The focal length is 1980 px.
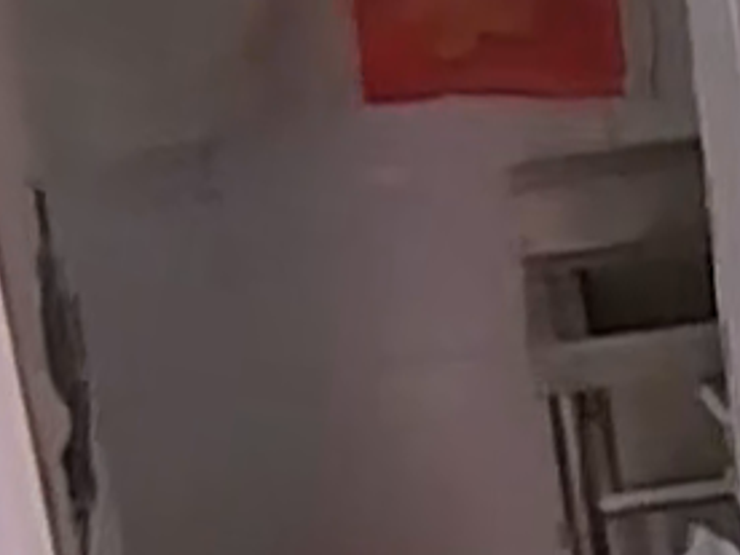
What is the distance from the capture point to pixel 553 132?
2764mm

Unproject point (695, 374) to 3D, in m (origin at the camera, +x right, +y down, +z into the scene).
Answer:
(0.388, 0.115, 2.338)

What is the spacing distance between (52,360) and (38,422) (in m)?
0.05

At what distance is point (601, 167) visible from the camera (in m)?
2.81

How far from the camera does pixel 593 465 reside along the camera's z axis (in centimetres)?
247.2

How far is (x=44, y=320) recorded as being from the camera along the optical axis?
1640mm

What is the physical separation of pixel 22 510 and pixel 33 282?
210mm

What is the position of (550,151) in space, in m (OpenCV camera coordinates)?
(0.257, -0.179, 2.797)

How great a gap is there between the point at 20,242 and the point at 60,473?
24.3 centimetres

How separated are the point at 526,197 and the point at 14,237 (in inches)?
54.12

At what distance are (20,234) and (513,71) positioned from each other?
1222 millimetres

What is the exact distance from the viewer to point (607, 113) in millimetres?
2653

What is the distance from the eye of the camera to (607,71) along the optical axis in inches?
101.29

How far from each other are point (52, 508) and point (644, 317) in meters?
0.97

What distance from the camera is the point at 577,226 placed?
2.97 metres

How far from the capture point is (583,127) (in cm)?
272.9

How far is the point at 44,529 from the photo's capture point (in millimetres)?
1727

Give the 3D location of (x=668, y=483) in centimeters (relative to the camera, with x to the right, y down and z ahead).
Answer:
(36.9, 25.5, 242.8)
